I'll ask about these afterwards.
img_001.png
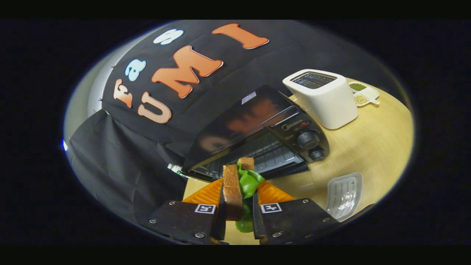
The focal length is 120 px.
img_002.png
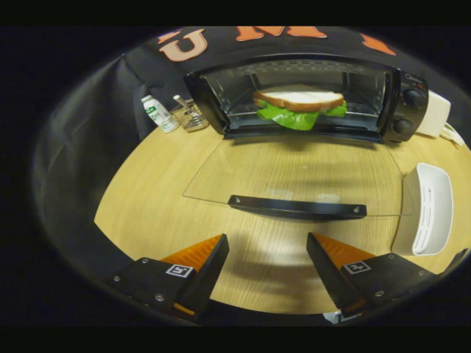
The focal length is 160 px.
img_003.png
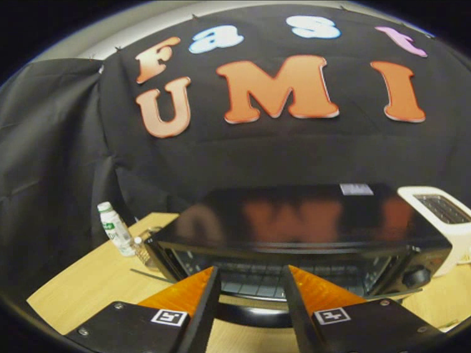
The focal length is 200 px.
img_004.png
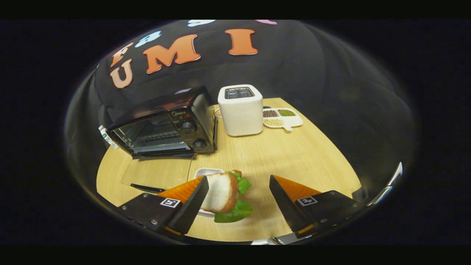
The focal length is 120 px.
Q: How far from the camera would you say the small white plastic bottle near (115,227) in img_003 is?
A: 484 mm
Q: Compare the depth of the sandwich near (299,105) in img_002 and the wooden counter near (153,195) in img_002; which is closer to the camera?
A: the sandwich
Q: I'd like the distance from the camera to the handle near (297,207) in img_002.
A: 181 mm
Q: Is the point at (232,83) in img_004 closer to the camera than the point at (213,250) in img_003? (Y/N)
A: N
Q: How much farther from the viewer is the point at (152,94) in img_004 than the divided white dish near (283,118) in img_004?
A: 213 mm
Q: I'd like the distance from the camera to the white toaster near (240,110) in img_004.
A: 299 mm
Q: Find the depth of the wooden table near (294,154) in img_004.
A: 301 mm
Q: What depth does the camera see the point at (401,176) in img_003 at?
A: 531 mm
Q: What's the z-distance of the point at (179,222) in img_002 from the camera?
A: 267 mm
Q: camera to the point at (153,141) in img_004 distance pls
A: 385 mm
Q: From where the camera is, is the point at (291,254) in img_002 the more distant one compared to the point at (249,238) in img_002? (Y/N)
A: N
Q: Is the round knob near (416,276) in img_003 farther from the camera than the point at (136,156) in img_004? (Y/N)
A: N
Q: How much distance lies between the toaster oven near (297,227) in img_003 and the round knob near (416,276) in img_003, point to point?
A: 157 mm
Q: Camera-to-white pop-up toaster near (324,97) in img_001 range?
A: 173 mm
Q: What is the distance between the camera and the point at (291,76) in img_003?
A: 574 mm
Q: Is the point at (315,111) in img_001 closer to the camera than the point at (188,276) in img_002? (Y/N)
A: N
